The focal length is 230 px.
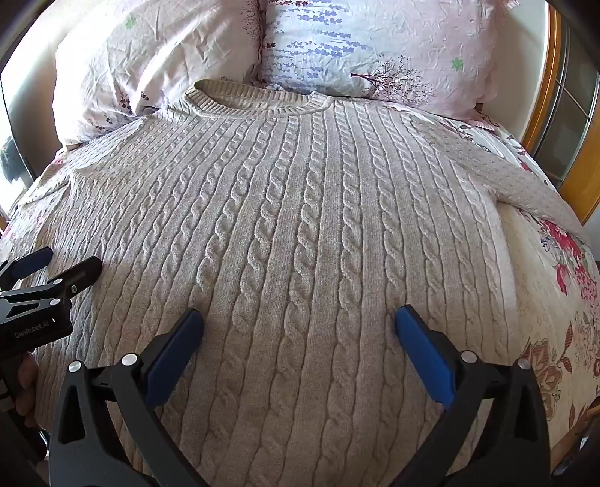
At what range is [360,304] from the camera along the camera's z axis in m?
0.11

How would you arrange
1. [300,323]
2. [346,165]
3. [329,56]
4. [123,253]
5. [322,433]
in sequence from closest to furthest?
1. [322,433]
2. [300,323]
3. [123,253]
4. [346,165]
5. [329,56]

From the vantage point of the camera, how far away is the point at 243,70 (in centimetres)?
26.8

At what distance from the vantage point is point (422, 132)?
0.23 meters

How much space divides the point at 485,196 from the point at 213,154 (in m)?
0.26

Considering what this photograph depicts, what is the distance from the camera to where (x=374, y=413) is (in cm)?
8.0

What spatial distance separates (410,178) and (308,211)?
0.321ft

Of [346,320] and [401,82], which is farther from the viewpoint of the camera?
[401,82]

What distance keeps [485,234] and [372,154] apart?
0.12 metres

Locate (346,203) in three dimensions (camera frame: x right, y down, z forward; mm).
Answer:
(33, -28, 157)

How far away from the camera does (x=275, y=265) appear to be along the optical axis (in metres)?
0.13

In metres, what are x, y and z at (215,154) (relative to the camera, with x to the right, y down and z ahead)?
(-0.081, -0.088, 0.203)

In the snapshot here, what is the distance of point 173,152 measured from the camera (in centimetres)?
21.3

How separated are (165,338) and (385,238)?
132mm

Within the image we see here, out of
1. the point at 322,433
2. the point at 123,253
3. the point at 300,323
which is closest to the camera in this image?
the point at 322,433

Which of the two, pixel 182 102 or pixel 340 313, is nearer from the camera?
pixel 340 313

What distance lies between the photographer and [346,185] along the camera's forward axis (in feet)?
0.55

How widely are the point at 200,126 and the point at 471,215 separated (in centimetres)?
31.5

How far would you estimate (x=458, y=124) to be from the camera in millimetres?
292

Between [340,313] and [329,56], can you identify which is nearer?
[340,313]

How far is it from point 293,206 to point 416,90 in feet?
1.00

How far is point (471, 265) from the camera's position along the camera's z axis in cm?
12.3

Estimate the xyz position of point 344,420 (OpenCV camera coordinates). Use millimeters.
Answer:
(20, 78, 79)
